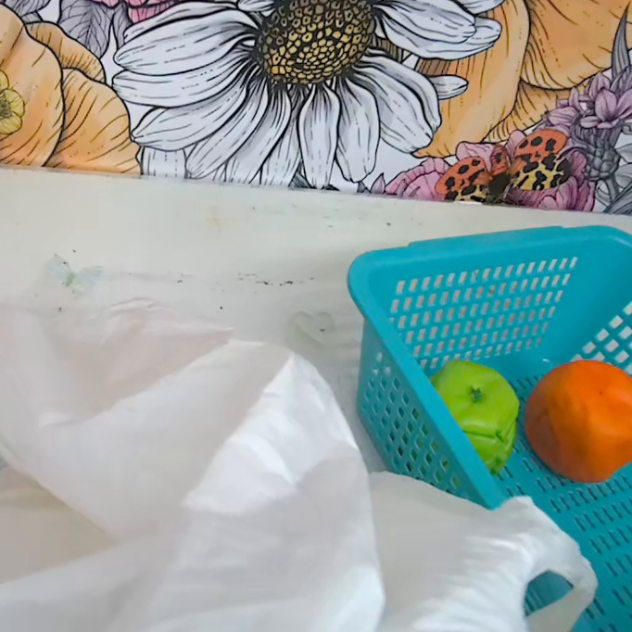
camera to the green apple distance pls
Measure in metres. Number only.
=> 0.387
